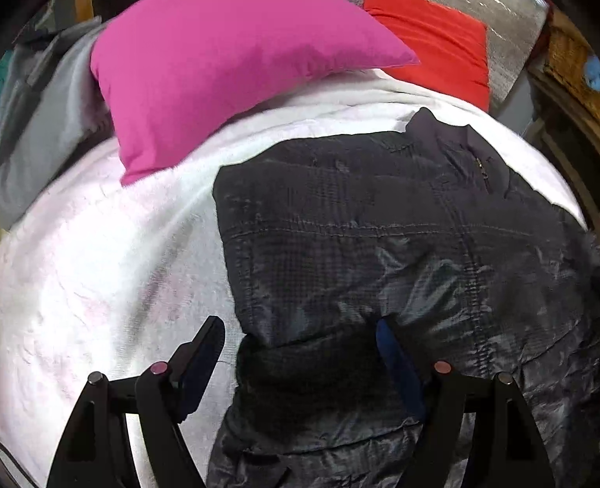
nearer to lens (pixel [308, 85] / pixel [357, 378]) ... pixel [357, 378]
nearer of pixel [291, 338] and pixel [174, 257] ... pixel [291, 338]
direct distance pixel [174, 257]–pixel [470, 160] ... 34 cm
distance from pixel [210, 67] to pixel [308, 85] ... 17 cm
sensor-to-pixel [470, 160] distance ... 24 cm
